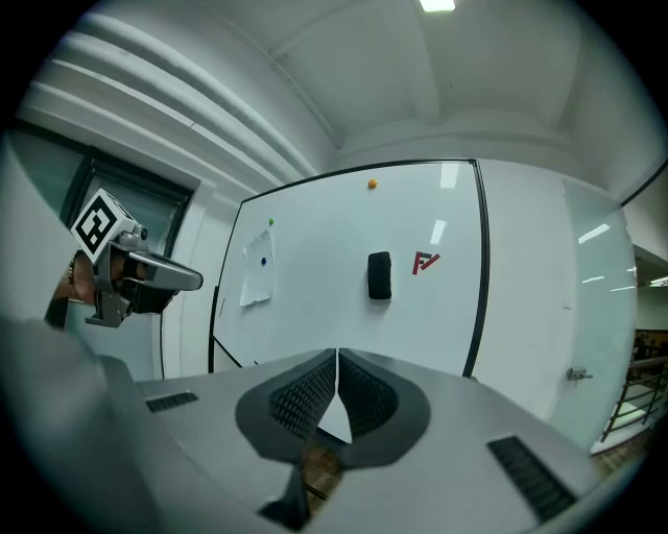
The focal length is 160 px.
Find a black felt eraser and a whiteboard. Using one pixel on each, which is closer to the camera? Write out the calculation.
Black felt eraser: at (379, 267), depth ≈ 36.7 cm
Whiteboard: at (330, 221), depth ≈ 51.1 cm
Comparison: 36.7 < 51.1
Answer: black felt eraser
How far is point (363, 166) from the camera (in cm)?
49.2
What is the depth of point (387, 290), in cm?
34.8
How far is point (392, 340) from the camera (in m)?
0.347
